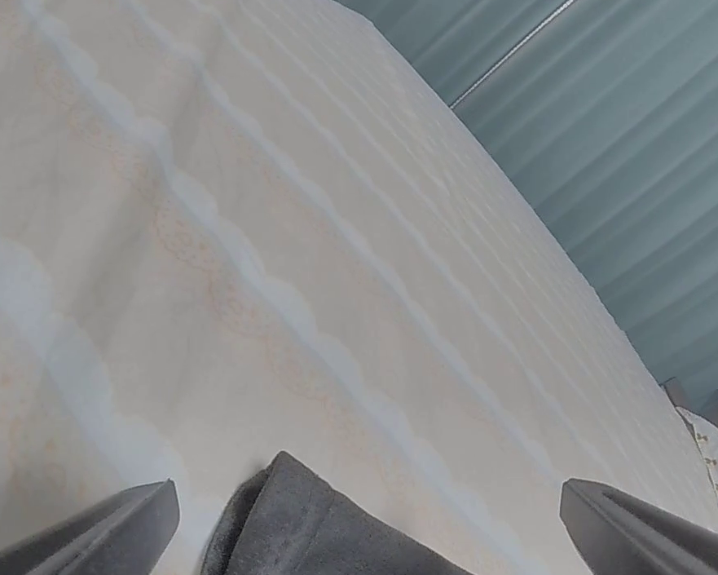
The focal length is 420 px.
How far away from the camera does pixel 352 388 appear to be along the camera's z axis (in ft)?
0.514

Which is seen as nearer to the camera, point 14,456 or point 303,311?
point 14,456

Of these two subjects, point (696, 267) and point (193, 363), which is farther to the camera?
point (696, 267)

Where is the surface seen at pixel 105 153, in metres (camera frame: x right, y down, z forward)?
(-0.089, -0.047, 0.132)

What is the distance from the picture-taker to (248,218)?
0.170 metres

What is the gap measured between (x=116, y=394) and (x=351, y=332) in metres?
0.101

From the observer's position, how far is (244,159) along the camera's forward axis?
0.194 meters

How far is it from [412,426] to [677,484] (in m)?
0.661

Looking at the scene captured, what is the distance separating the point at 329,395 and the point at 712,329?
1711 mm

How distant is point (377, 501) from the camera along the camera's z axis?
5.23 inches

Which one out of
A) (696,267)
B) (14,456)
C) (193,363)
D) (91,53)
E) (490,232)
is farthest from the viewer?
(696,267)

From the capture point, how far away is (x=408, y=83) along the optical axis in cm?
71.0

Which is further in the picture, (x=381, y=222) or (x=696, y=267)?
(x=696, y=267)

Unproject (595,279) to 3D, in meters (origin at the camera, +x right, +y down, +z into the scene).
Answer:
(0.791, -0.027, 1.300)

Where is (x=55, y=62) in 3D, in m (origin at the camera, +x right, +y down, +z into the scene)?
(-0.122, -0.090, 0.134)

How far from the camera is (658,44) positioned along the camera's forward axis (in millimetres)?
955

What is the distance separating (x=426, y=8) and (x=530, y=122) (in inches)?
18.47

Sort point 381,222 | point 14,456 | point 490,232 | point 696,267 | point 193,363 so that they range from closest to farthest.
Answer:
point 14,456 → point 193,363 → point 381,222 → point 490,232 → point 696,267

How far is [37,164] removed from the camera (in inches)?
4.26

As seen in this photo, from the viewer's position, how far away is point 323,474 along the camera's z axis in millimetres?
124

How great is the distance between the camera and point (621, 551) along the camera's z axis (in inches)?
2.55

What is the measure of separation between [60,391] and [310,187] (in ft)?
0.544

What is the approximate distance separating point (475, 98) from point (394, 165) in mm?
1007
